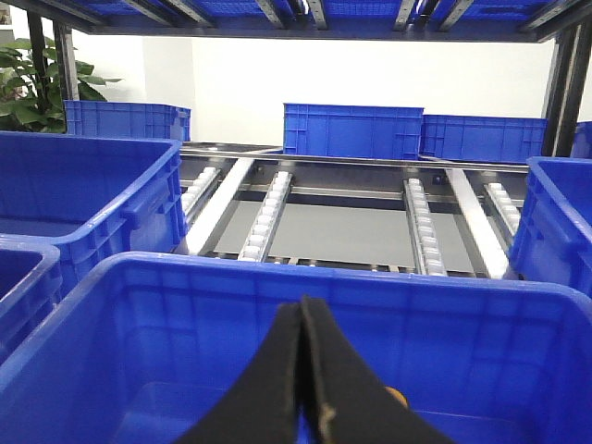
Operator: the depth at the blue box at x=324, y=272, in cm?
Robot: 40 cm
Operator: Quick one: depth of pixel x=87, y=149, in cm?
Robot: 73 cm
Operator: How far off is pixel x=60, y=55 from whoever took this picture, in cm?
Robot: 175 cm
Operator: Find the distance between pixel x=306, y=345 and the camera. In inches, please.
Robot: 4 in
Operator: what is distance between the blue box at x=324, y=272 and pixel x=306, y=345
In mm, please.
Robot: 308 mm
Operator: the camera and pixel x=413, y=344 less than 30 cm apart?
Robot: no
